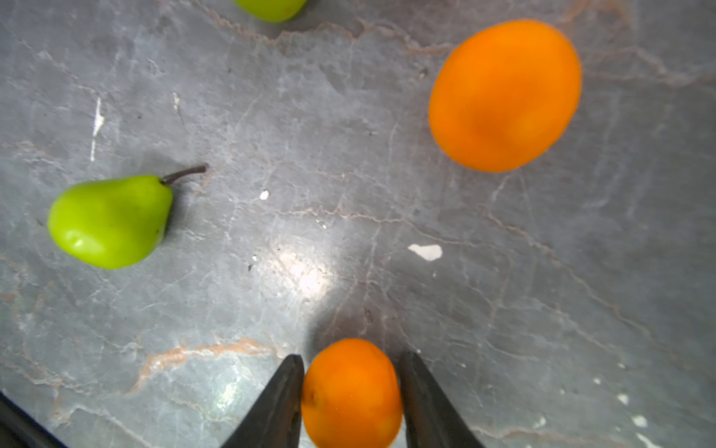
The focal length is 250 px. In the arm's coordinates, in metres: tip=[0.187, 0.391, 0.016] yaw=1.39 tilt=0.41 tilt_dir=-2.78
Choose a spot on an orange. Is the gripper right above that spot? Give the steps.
Orange: at (351, 391)
Going straight down, the gripper lands at: (347, 365)
Error right in the image ≈ 0.006 m
Error up in the image ≈ 0.007 m, ignoring height (the point only appears below the landing spot because of the viewpoint)
Image right, in the arm's axes = (cos(yaw), sin(yaw)) = (cos(1.39), sin(1.39)) = (0.180, 0.984)
Image up, in the arm's axes = (-sin(yaw), cos(yaw)) = (-0.984, 0.180)
Move = error right × image right + error up × image up = 0.006 × (0.180, 0.984) + 0.007 × (-0.984, 0.180) = (-0.006, 0.007) m
Target = tip + move = (0.187, 0.391) + (-0.006, 0.007) = (0.181, 0.398) m
Distance to move = √((-0.006)² + 0.007²) = 0.009 m
Lined up (within 0.02 m)? 0.009 < 0.02, so yes
